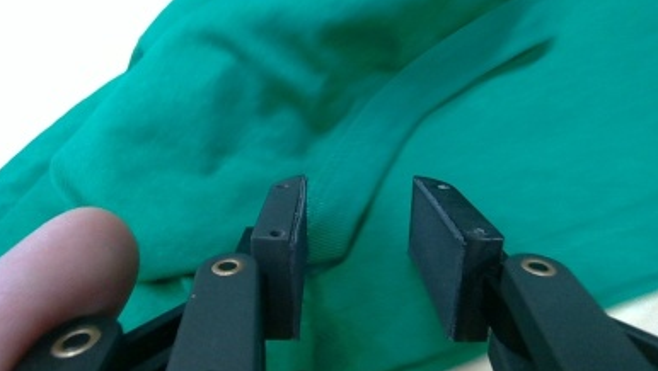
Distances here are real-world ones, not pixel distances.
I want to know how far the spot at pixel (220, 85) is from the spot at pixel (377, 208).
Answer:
About 6.0 cm
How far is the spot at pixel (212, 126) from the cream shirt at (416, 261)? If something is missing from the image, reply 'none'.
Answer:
none
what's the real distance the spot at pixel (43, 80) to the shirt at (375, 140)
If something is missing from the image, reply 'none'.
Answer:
About 19.3 cm
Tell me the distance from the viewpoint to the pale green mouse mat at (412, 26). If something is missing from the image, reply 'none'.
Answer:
none
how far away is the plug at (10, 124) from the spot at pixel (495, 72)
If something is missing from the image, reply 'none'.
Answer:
none
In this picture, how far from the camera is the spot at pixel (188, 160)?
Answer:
About 10.7 cm
